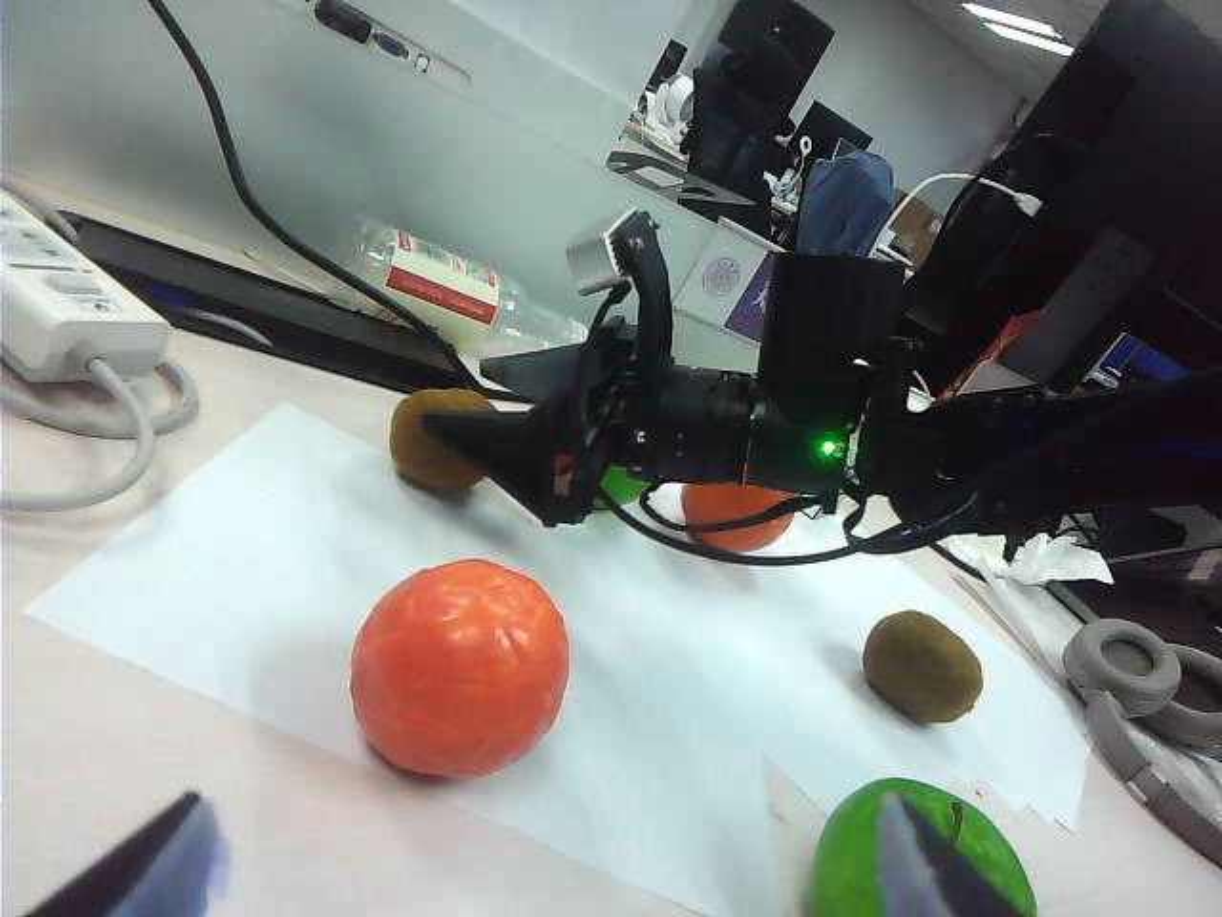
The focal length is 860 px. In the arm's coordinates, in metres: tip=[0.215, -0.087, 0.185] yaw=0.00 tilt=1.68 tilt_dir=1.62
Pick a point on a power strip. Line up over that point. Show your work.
Power strip: pixel (65, 314)
Going straight down, the gripper lands: below the picture
Gap right in the picture ≈ -0.204 m
Gap up in the picture ≈ 0.289 m
Picture right, in the arm's axes = (cos(yaw), sin(yaw)) = (cos(0.00), sin(0.00)) = (1.000, 0.000)
Picture up, in the arm's axes = (-sin(yaw), cos(yaw)) = (0.000, 1.000)
Move = gap right * picture right + gap up * picture up = -0.204 * (1.000, 0.000) + 0.289 * (0.000, 1.000) = (-0.204, 0.289) m
New position = tip + move = (0.215, -0.087) + (-0.204, 0.289) = (0.011, 0.202) m
Length of the move = sqrt((-0.204)^2 + 0.289^2) = 0.354 m
Lined up before the move (within 0.02 m)? 0.354 >= 0.02, so no
